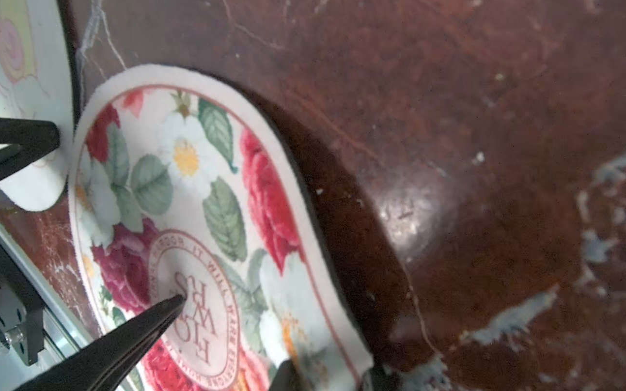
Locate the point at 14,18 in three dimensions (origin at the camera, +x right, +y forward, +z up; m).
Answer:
(-0.139, 0.156, 0.077)

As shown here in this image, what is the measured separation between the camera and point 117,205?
144mm

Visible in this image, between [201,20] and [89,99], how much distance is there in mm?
78

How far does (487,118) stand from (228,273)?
0.297 ft

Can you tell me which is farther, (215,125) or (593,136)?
(215,125)

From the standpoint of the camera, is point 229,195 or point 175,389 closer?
point 229,195

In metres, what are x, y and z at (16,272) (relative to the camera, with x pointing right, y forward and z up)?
(-0.215, 0.247, -0.052)

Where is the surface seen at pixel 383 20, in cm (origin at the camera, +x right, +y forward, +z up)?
(1.6, 7.0, 3.6)

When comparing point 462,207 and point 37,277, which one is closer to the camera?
point 462,207

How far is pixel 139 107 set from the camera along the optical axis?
0.119 metres

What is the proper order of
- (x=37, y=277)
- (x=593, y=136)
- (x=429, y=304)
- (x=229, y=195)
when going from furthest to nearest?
(x=37, y=277) > (x=229, y=195) > (x=429, y=304) > (x=593, y=136)

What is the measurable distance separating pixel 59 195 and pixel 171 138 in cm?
10.7

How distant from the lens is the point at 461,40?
63mm

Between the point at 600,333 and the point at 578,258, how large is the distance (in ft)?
0.049

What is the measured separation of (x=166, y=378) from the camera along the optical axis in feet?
0.508

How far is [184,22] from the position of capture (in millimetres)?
102

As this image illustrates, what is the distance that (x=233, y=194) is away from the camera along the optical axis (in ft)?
0.337

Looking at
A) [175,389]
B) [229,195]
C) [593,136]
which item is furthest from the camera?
[175,389]

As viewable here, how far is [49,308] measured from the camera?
0.785ft

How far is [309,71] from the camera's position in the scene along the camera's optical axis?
0.083 m

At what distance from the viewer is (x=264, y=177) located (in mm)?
93

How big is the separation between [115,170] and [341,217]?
10.3cm

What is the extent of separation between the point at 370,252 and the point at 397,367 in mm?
32
